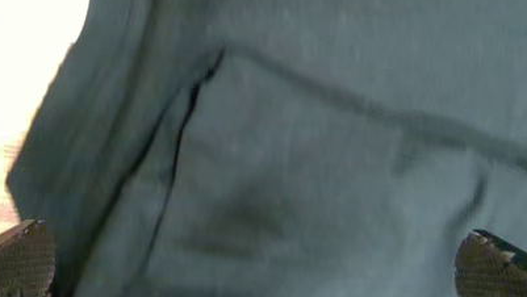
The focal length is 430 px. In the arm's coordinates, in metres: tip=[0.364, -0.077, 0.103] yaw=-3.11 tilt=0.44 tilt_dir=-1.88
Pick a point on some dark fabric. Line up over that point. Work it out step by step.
Dark fabric: pixel (366, 79)
Spot straight below the gripper: (219, 154)
Offset right in the image ≈ 0.073 m
Offset up in the image ≈ 0.036 m
Image right, in the arm's axes = (cos(yaw), sin(yaw)) = (cos(-3.11), sin(-3.11)) = (-1.000, -0.032)
Image up, in the arm's axes = (-sin(yaw), cos(yaw)) = (0.032, -1.000)
Move = offset right · image right + offset up · image up = 0.073 · (-1.000, -0.032) + 0.036 · (0.032, -1.000) = (-0.072, -0.038) m
Target = tip + move = (0.364, -0.077) + (-0.072, -0.038) = (0.292, -0.115) m
Length of the move = √((-0.072)² + (-0.038)²) = 0.081 m
Lined up before the move (within 0.02 m)? 0.081 ≥ 0.02, so no
